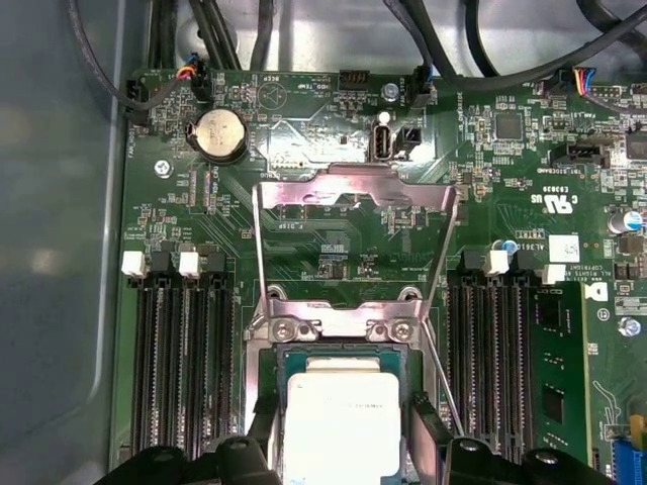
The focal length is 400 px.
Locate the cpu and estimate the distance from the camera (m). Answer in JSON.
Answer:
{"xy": [338, 404], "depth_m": 0.151}

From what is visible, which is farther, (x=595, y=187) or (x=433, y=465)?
(x=595, y=187)

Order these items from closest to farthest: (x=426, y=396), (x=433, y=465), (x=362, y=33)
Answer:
(x=433, y=465) < (x=426, y=396) < (x=362, y=33)

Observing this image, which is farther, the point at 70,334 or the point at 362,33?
the point at 362,33

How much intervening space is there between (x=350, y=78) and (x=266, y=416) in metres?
0.137

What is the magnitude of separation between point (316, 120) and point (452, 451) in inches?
5.15

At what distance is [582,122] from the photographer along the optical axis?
17.4cm

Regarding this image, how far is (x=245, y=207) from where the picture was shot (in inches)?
6.52

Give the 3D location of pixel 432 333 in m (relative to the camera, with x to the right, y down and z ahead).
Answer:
(0.045, 0.035, 0.162)

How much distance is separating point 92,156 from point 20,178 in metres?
0.039

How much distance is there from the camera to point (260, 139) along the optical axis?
0.169m

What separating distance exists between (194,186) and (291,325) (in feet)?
0.229

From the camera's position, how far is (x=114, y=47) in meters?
0.159

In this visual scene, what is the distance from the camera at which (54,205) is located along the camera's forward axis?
0.125 meters

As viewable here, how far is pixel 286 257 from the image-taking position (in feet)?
0.539

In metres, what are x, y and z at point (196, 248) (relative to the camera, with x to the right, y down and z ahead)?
(-0.051, 0.001, 0.163)

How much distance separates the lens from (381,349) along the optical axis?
6.20 inches

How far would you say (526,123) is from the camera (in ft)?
0.569
